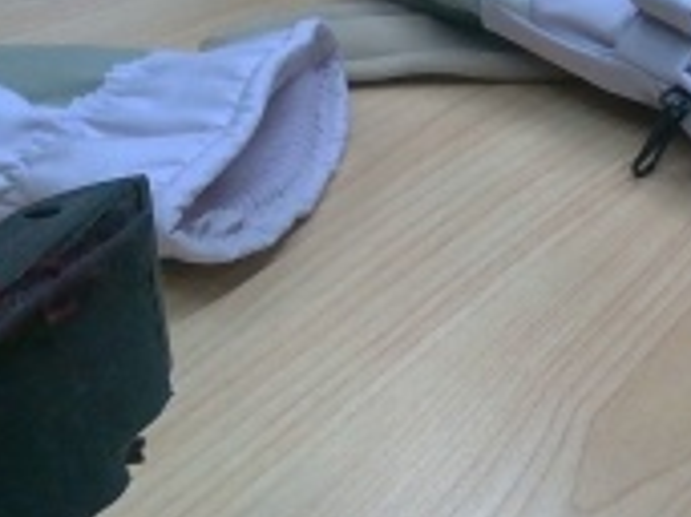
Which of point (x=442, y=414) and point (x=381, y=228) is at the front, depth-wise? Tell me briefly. Point (x=442, y=414), I think.
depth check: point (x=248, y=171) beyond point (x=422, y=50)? No
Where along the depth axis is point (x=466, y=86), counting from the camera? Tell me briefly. That's 318mm.
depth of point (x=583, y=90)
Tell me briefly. It's 307mm away.
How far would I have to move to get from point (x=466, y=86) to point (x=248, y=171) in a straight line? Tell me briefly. It's about 111mm.
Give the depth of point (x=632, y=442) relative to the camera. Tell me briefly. I'd estimate 171mm.
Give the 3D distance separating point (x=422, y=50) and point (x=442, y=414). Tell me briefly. Around 171mm, point to point.
